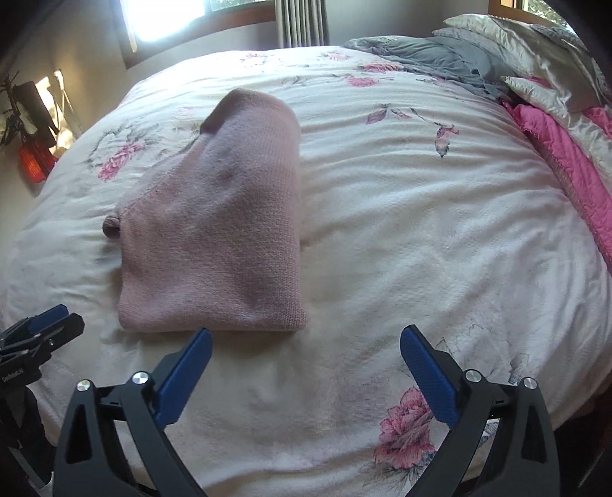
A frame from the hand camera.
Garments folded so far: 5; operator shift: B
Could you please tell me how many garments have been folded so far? 5 garments
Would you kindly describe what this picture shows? A pink knitted garment lies on a bed with a white floral cover, with dark gripper jaws with blue pads in the foreground and pillows at the far side.
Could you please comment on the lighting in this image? Bright daylight comes in through the window at the top, which looks overexposed.
How far is the sweater at (x=218, y=229) to the bedspread at (x=421, y=229)? Report lengths in cm. Number only. 21.5
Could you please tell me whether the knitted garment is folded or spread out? Folded
